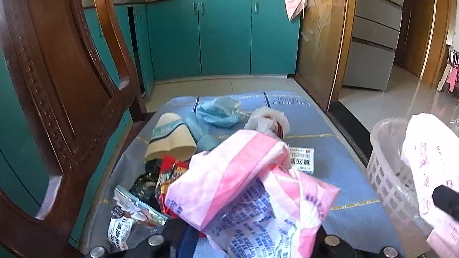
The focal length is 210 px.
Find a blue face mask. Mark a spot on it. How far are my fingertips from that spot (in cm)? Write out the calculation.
Where the fingertips would meet: pixel (242, 204), depth ≈ 13.1 cm
Blue face mask: pixel (222, 111), depth ≈ 37.4 cm
Forward = object depth − fingertip depth = 37.4 − 13.1 = 24.3 cm
Right of the fingertips ≈ -3.8 cm
Down from the fingertips ≈ -10.8 cm
Distance = √(forward² + right² + down²) = √(24.3² + (-3.8)² + (-10.8)²) = 26.9 cm
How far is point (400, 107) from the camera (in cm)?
159.3
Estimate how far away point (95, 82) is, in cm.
24.4
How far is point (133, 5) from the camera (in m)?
0.918
